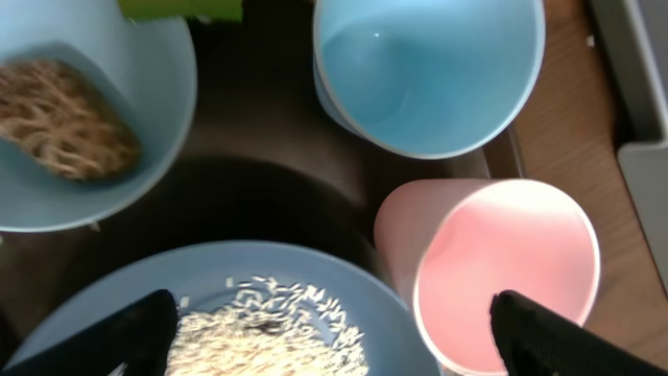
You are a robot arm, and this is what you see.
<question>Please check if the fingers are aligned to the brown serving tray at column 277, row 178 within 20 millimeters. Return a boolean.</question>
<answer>false</answer>
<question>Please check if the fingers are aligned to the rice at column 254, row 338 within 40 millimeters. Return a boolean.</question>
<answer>false</answer>
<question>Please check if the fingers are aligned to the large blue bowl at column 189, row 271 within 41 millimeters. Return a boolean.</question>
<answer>false</answer>
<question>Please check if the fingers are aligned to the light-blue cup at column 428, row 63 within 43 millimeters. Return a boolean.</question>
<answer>false</answer>
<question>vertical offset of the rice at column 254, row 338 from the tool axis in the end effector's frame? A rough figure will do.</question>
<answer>It's 9 centimeters down in the gripper's frame.</answer>
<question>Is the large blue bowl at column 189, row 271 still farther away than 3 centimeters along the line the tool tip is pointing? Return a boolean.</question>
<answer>true</answer>
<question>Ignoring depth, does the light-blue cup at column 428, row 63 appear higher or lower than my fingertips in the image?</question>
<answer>In the image, the light-blue cup at column 428, row 63 appears higher than the fingertips.</answer>
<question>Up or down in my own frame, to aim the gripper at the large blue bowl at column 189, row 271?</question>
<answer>Shift down.</answer>
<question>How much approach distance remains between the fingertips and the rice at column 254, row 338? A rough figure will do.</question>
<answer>6 centimeters or so.</answer>
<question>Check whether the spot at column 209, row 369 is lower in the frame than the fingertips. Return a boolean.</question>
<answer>True.</answer>
